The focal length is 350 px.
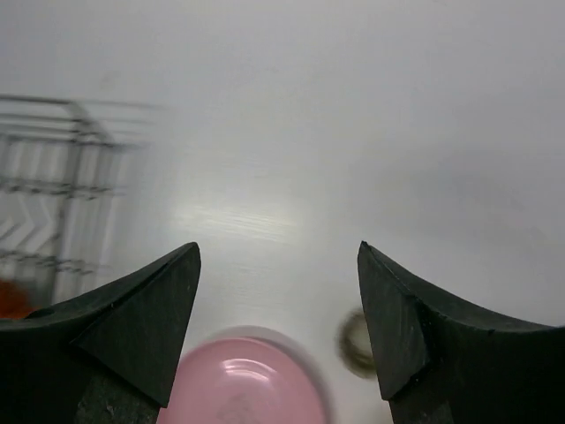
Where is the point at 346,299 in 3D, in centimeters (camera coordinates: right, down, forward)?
(6.8, 10.7, 41.4)

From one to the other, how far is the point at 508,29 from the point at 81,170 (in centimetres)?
60.9

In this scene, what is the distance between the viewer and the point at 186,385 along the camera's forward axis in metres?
0.422

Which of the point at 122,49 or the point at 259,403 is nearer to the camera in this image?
the point at 259,403

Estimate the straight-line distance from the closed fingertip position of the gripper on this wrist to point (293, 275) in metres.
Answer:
0.286

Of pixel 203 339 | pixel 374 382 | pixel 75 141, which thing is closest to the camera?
pixel 374 382

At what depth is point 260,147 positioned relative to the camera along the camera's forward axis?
463 mm

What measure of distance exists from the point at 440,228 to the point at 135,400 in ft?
1.279

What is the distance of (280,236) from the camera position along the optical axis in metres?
0.439

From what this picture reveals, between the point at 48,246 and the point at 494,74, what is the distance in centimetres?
64.2

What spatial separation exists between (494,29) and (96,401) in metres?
0.550

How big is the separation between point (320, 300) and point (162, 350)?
326 mm

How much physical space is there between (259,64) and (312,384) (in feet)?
1.375

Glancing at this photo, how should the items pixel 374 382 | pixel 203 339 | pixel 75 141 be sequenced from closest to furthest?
pixel 374 382 → pixel 203 339 → pixel 75 141

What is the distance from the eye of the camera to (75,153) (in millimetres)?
505

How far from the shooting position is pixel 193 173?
472 millimetres

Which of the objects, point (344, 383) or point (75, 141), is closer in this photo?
point (344, 383)

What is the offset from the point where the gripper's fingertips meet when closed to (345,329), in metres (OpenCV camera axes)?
(0.071, 0.121, 0.259)

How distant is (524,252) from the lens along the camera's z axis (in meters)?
0.392

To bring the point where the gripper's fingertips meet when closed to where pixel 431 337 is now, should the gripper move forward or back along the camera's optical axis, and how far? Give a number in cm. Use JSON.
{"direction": "back", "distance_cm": 7.8}

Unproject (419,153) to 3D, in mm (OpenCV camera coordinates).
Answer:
(162, -71, 429)

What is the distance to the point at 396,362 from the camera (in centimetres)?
9.4

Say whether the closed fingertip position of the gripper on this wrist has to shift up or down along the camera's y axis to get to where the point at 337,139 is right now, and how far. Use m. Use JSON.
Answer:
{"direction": "up", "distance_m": 0.110}

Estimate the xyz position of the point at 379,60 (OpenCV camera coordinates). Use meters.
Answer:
(0.119, -0.199, 0.458)

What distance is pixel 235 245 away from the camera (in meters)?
0.446

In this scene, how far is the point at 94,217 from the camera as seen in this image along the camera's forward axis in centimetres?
48.4

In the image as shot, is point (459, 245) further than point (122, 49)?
No
